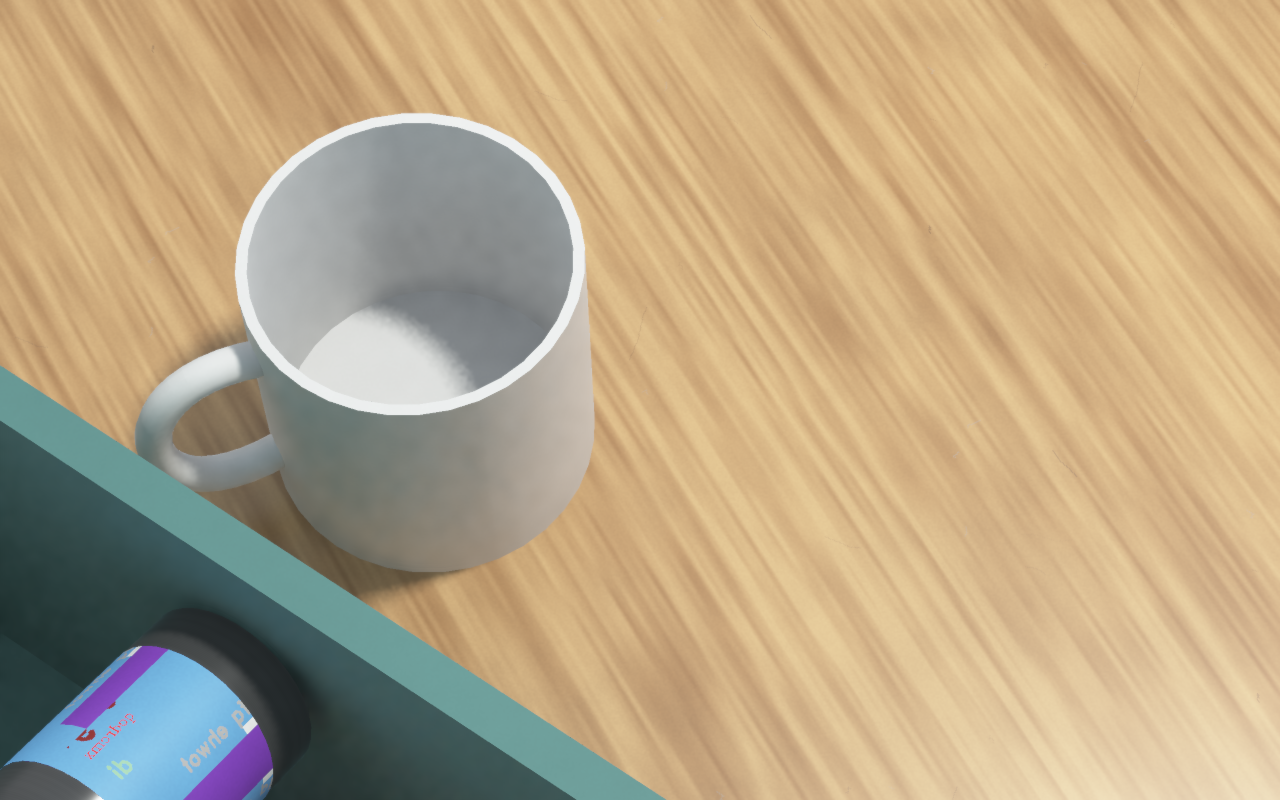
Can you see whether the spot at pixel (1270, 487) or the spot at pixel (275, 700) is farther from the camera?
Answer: the spot at pixel (1270, 487)
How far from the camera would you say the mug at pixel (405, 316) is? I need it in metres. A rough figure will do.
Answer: 0.99 meters
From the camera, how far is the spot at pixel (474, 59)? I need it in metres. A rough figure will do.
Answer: 1.03 meters
